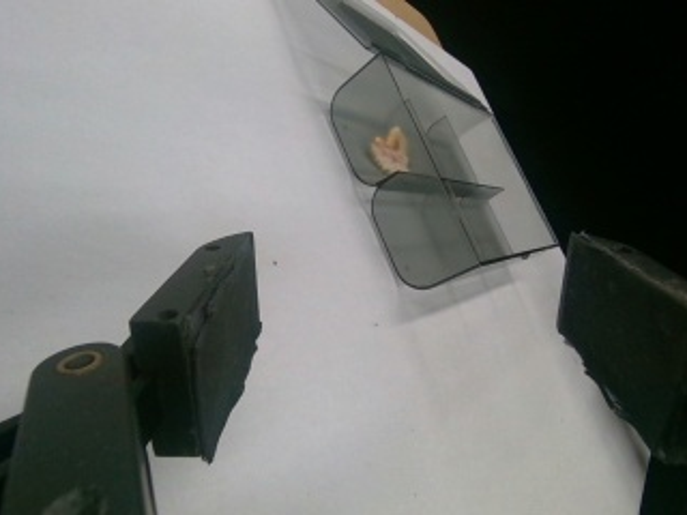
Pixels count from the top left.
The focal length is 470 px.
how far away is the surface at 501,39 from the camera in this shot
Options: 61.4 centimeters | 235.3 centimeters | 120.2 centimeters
120.2 centimeters
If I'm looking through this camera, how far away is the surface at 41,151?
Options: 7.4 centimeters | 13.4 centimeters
13.4 centimeters
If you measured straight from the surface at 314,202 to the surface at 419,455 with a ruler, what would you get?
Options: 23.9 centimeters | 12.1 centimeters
12.1 centimeters
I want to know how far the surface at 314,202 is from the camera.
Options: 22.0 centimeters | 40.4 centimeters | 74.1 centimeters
22.0 centimeters
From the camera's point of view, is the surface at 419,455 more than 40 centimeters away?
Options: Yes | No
No
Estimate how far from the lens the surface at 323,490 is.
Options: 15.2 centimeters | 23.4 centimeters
15.2 centimeters
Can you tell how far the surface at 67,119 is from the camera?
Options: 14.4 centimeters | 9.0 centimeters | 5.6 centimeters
14.4 centimeters
